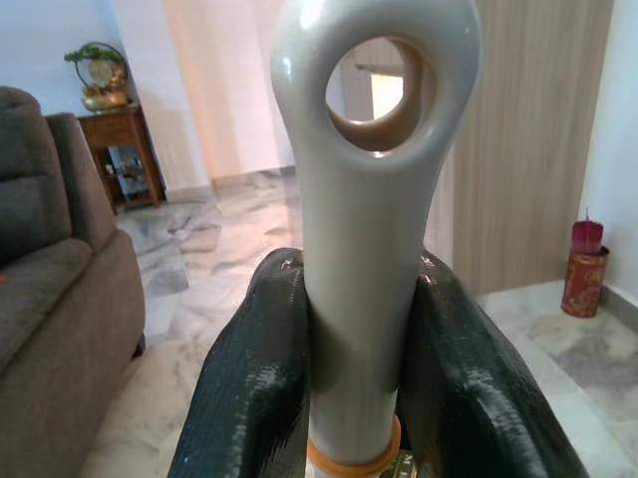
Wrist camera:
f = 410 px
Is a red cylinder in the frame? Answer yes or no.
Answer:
yes
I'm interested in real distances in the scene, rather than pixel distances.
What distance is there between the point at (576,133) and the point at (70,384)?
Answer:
59.2 inches
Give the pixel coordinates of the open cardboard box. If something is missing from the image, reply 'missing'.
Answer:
missing
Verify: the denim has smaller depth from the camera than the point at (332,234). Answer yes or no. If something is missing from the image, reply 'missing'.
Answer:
missing
